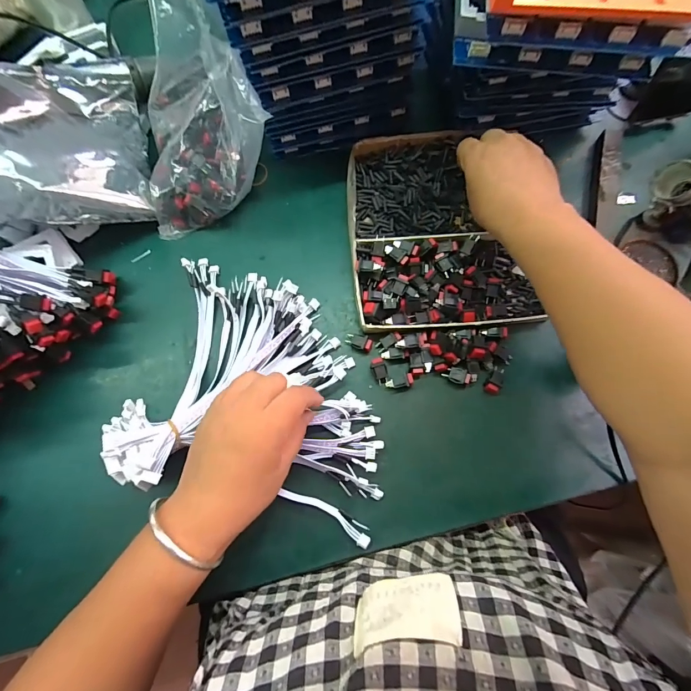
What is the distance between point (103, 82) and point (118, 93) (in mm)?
14

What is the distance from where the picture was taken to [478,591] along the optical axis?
206 millimetres

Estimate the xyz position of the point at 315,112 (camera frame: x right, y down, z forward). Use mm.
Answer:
(-30, -236, 363)

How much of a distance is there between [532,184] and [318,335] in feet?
0.716

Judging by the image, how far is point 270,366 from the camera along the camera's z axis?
325 millimetres

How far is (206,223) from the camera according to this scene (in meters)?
0.377

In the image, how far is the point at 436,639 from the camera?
18.4 cm

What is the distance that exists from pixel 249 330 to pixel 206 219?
0.444 ft

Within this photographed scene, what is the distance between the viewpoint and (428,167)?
37.6cm

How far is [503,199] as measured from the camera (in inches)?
11.45

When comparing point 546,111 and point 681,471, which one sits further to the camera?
point 546,111

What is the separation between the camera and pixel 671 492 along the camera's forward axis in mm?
202

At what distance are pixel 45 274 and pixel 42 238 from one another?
0.046 m

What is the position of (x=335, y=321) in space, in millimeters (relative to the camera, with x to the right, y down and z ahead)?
(-10, -23, 356)

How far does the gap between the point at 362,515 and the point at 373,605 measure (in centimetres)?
10.6

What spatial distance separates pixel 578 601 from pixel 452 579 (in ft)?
0.678

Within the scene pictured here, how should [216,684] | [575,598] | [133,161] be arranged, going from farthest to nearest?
1. [133,161]
2. [575,598]
3. [216,684]

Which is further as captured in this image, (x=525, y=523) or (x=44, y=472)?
(x=525, y=523)

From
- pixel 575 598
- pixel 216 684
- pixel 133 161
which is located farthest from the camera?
pixel 133 161

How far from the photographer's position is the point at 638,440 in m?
0.220

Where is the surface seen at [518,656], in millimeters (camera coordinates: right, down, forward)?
(86, 154, 177)

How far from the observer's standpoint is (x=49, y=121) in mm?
333
